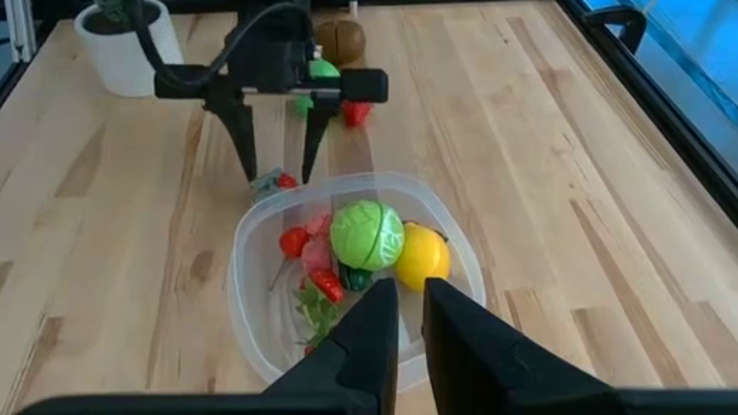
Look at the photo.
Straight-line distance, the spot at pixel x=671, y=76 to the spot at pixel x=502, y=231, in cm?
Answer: 256.8 cm
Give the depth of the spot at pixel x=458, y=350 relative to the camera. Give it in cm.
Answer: 7.6 cm
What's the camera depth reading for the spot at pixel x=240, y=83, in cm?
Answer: 34.4 cm
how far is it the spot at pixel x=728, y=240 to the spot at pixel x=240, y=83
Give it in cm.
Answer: 44.9 cm
